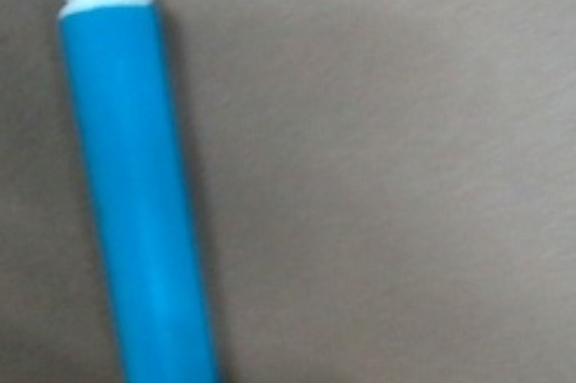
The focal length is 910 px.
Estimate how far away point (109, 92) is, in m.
0.14
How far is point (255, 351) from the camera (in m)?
0.16
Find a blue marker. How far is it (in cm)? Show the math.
Position in the image: (109, 22)
Edge pixels: (123, 366), (211, 352)
Size in pixels = sqrt((211 - 123)**2 + (366 - 352)**2) = 89 px
Real size ~ 1.5 cm
Distance = focal length * real size / size in pixels = 910 * 1.5 / 89 = 15.3 cm
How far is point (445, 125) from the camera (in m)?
0.15
